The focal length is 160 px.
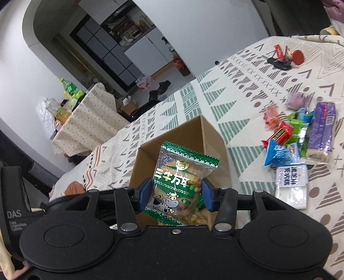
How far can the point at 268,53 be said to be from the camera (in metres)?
0.39

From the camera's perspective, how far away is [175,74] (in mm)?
2102

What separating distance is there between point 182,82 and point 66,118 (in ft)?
4.37

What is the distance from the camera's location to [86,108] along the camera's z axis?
82.8cm

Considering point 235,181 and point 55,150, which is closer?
point 235,181

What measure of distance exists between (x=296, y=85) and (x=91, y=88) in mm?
3064

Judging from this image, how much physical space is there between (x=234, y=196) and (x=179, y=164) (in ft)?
0.20

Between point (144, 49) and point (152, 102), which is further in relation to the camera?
point (144, 49)

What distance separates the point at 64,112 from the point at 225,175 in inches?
38.78

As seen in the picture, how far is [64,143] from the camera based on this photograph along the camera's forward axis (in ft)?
2.74

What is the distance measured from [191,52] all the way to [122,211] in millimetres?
1503

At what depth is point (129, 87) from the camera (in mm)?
3174

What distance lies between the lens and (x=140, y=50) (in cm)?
225.1

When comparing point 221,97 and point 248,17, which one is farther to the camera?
point 248,17

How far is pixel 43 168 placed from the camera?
1359 mm

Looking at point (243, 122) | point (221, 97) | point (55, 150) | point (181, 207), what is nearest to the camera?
point (181, 207)

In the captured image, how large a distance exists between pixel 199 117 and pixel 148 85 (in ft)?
7.84

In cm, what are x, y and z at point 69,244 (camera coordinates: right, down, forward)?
(-3.7, 3.6, 3.9)

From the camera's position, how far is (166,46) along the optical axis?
223.1 cm

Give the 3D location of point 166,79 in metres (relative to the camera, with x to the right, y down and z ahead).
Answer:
(-0.137, -0.899, 2.176)

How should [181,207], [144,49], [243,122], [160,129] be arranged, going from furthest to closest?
[144,49], [160,129], [243,122], [181,207]

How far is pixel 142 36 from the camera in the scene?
2.09m

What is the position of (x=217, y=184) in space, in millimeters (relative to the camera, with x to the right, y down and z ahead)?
(48, 49, 179)
